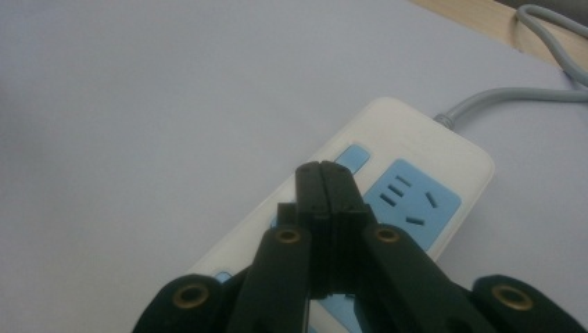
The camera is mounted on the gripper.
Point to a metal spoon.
I can't spot any metal spoon.

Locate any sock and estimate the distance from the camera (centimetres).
I can't tell, because I don't see any sock.

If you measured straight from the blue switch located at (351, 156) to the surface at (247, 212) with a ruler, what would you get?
About 6.3 cm, straight-line.

